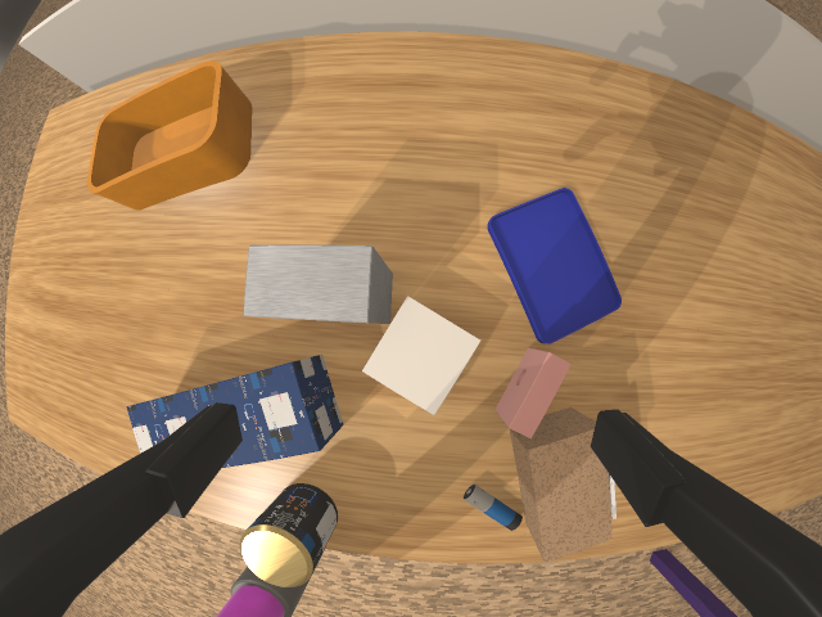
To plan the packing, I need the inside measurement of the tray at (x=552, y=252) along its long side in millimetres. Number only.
140
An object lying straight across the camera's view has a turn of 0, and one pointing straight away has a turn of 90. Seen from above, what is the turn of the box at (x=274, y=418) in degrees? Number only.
16
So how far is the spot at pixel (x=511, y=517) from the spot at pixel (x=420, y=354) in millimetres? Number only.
211
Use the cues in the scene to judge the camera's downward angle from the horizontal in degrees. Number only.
86
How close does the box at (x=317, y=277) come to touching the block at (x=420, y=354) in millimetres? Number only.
5
